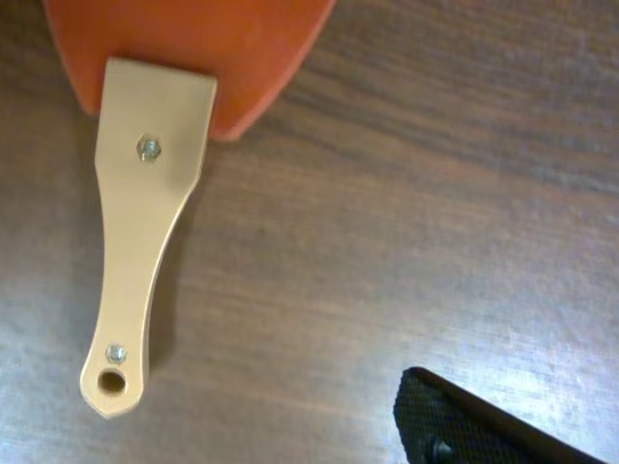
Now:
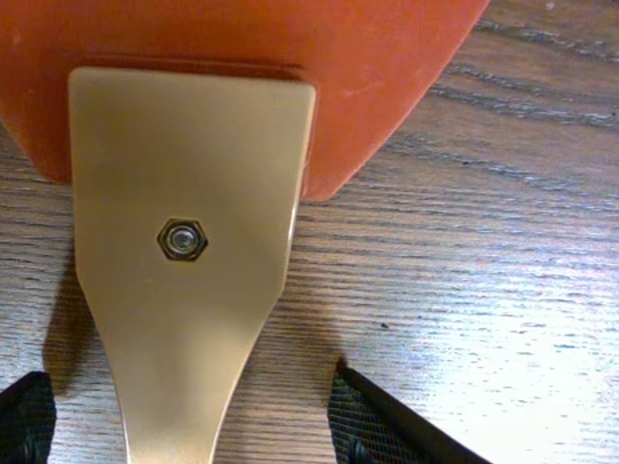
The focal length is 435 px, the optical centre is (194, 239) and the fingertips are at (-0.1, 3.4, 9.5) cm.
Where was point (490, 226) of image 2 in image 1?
[318, 175]
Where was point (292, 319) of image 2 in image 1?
[210, 217]
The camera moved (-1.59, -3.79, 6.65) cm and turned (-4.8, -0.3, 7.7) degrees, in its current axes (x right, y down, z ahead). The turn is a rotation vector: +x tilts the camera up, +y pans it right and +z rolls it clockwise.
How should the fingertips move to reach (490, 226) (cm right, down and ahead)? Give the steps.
Match in image 1: (318, 175)
Lens distortion: small
With the camera's turn undone = (318, 175) rotated by (4.8, 0.3, -7.7) degrees = (310, 121)
Shift in x = 310 − 490 = -180 px
Pixels from centre = 310 − 194 = 116 px
Depth = (focal length × move right − pixels from centre × move ahead) ÷ shift = (435 × (-1.59) − 116 × 6.65) ÷ (-180) = (-691.65 − 771.4) ÷ (-180) = -1463.05 ÷ (-180) = 8.1 cm
Right of the camera = (x − centre x) × depth ÷ focal length = (490 − 194) × 8.1 ÷ 435 = 5.5 cm
Down from the camera = (y − centre y) × depth ÷ focal length = (226 − 239) × 8.1 ÷ 435 = -0.2 cm
Offset = (right, down, depth) − fingertips = (5.5, -0.2, 8.1) − (-0.1, 3.4, 9.5) = (5.6, -3.6, -1.4) cm
Between the fingers? no
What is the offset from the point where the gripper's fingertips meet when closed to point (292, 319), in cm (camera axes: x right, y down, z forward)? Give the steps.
Match in image 1: (210, 217)
Lens distortion: small
With the camera's turn undone = (210, 217) rotated by (4.8, 0.3, -7.7) degrees = (207, 178)
Shift in y = 178 − 319 = -141 px
Pixels from centre = 178 − 239 = -61 px
Depth = (focal length × move down − pixels from centre × move ahead) ÷ shift = (435 × (-3.79) − (-61) × 6.65) ÷ (-141) = (-1648.65 − (-405.65)) ÷ (-141) = -1243 ÷ (-141) = 8.8 cm
Right of the camera = (x − centre x) × depth ÷ focal length = (292 − 194) × 8.8 ÷ 435 = 2.0 cm
Down from the camera = (y − centre y) × depth ÷ focal length = (319 − 239) × 8.8 ÷ 435 = 1.6 cm
Offset = (right, down, depth) − fingertips = (2.0, 1.6, 8.8) − (-0.1, 3.4, 9.5) = (2.1, -1.8, -0.7) cm
Between the fingers? no
